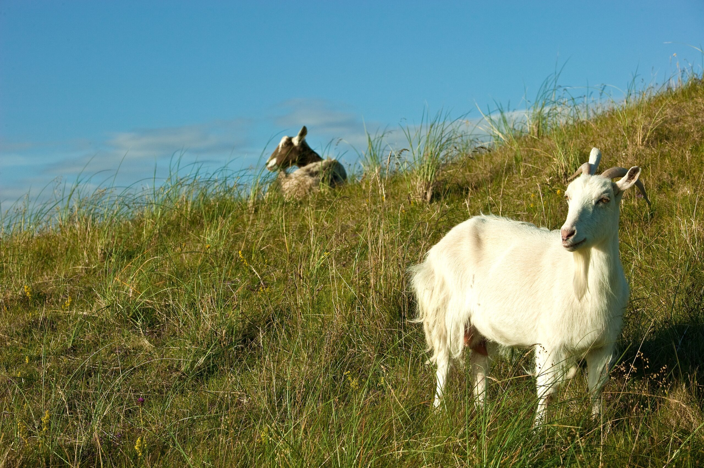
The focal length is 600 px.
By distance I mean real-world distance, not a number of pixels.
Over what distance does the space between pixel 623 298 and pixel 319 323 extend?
2.31m

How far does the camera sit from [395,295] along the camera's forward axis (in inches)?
200

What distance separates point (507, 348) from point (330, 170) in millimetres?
5587

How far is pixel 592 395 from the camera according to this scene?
11.8ft

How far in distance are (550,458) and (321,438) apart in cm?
120

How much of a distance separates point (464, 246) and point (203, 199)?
17.6ft

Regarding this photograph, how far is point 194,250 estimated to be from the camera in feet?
24.0

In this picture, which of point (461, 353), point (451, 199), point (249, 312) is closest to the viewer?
point (461, 353)

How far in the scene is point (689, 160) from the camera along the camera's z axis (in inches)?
276

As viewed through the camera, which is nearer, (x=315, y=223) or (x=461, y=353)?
(x=461, y=353)

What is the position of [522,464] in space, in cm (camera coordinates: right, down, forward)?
(81, 109, 282)

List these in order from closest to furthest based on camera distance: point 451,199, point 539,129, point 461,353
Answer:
point 461,353
point 451,199
point 539,129

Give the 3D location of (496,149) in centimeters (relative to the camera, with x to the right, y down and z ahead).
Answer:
(213, -124, 877)

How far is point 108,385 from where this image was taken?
15.6ft

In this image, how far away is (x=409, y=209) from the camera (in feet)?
23.9

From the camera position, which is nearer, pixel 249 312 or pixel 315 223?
pixel 249 312

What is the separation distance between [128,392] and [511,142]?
6.41 meters

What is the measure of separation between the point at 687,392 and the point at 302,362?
8.53 ft

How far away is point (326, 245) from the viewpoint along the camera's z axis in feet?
19.3

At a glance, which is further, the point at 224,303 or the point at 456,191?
the point at 456,191

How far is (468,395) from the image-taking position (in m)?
4.29

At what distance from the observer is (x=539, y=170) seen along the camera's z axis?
7.72 meters

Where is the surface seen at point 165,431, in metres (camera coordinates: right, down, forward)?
(-1.24, 1.31, 3.95)
